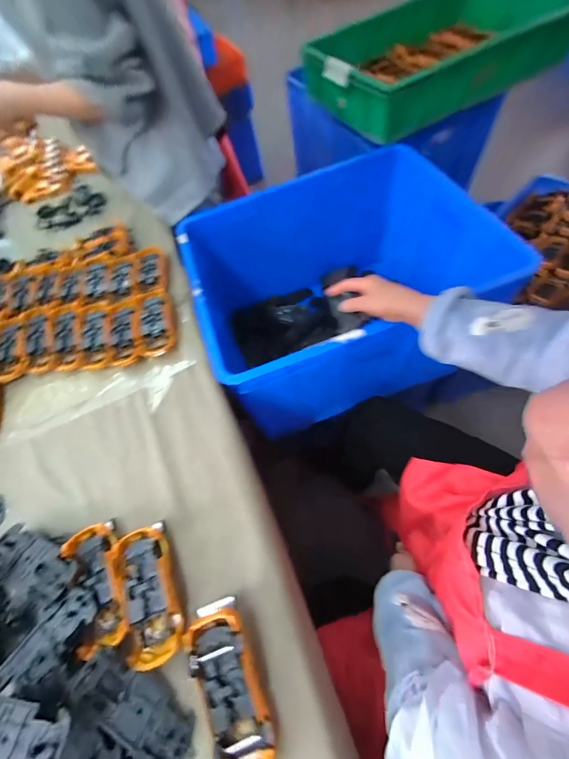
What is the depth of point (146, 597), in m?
0.324
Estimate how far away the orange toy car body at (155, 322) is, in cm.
51.8
